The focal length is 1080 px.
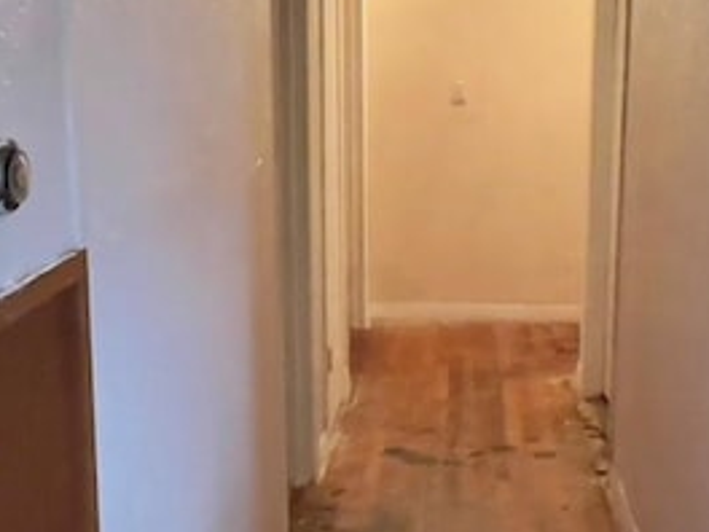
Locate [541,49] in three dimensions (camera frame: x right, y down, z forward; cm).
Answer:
(87, -101, 495)

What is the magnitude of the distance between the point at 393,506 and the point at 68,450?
2126 millimetres

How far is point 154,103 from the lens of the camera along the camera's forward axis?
1636 mm

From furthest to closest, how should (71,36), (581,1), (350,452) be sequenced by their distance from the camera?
1. (581,1)
2. (350,452)
3. (71,36)

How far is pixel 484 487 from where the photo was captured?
345cm

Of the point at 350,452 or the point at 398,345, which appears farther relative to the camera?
the point at 398,345

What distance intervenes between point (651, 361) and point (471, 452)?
111cm

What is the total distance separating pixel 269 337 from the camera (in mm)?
2682

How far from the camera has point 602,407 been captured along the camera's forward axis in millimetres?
4105

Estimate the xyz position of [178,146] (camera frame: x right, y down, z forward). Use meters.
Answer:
(-0.28, -0.20, 1.78)

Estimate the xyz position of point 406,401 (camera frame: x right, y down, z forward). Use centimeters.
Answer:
(21, 53, 423)

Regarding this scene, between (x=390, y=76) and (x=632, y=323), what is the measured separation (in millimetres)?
2354

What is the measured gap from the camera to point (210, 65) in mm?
1981

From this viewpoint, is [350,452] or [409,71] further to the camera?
[409,71]

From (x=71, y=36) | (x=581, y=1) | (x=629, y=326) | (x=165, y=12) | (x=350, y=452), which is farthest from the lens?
(x=581, y=1)

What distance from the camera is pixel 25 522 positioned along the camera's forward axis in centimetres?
120

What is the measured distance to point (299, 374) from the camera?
342cm

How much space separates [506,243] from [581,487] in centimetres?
196

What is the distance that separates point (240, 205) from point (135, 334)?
2.38 feet

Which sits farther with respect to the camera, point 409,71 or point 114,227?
point 409,71

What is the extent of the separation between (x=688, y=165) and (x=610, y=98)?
5.70ft

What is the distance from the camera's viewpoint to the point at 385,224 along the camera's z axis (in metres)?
5.25

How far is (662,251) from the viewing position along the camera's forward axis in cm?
261
